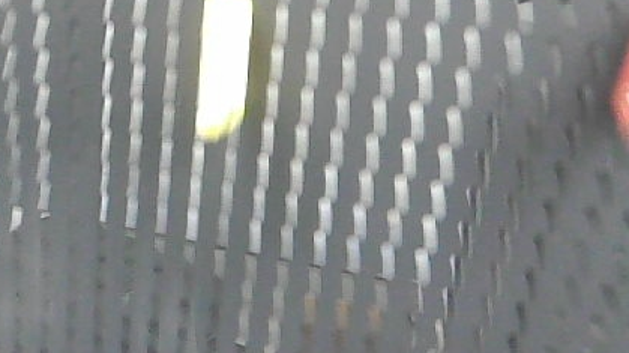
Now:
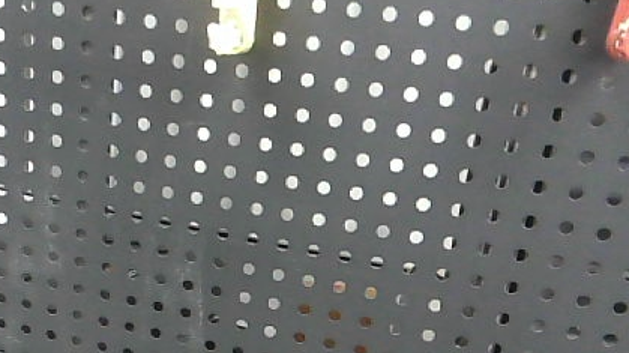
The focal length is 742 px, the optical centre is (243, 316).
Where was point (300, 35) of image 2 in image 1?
[294, 84]
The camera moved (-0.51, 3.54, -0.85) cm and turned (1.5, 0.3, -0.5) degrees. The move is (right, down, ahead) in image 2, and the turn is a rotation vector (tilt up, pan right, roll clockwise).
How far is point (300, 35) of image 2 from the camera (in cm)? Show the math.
Match in image 1: (294, 84)
Lens distortion: small
Corrected for the turn = (294, 84) rotated by (-1.5, -0.3, 0.5) degrees = (292, 106)
Shift in y = 106 − 35 = 71 px
Pixels from centre = 106 − 316 = -210 px
Depth = (focal length × move down − pixels from centre × move ahead) / shift = (742 × 3.54 − (-210) × (-0.85)) / 71 = (2626.68 − 178.5) / 71 = 2448.18 / 71 = 34.5 cm
